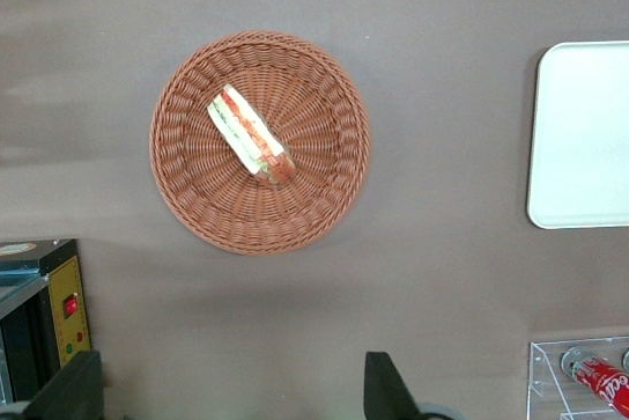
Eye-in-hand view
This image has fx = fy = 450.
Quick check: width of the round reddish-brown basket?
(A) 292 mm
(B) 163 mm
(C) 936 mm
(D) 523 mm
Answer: (A)
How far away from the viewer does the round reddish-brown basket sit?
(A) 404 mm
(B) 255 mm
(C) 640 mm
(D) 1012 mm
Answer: (C)
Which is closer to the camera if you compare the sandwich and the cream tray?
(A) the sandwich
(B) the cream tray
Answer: (A)
